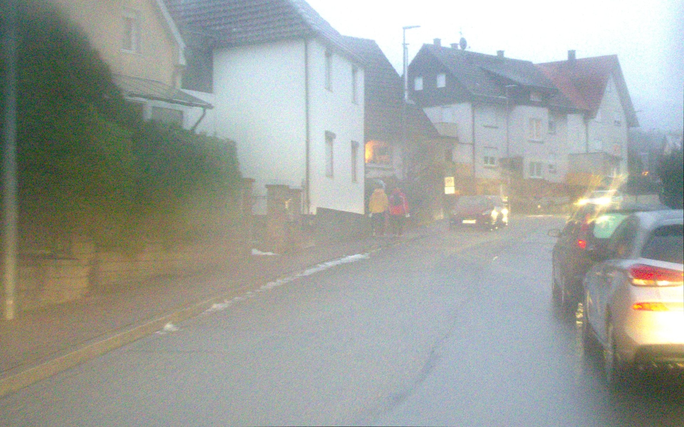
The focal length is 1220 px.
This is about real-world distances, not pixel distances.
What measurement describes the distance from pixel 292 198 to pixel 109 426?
71.3 ft

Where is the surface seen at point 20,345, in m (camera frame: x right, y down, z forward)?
(-3.05, 1.30, 11.69)

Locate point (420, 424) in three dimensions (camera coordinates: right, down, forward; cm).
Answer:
(56, 147, 840)

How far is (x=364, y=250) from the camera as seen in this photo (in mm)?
30740

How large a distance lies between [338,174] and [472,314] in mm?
19561

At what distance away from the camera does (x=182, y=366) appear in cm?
1090

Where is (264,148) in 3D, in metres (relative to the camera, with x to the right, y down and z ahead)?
(-2.17, -1.76, 35.27)

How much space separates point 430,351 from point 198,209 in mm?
9389

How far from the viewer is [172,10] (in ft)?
111

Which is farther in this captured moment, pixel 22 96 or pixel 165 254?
pixel 165 254

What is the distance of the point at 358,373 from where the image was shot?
35.1ft

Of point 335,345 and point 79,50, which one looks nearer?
point 335,345

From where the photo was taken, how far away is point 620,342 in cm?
922

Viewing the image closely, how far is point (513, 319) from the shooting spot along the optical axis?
15674 mm

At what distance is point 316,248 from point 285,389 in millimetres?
22101

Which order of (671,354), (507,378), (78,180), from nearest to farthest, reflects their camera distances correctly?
(671,354)
(507,378)
(78,180)

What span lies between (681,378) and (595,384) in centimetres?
102

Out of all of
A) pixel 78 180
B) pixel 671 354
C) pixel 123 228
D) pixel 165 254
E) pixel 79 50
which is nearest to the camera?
pixel 671 354

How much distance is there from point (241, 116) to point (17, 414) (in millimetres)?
27672

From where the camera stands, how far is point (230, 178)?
908 inches

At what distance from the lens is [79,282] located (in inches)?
600

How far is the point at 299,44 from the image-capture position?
3471 cm

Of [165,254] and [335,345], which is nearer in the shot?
[335,345]
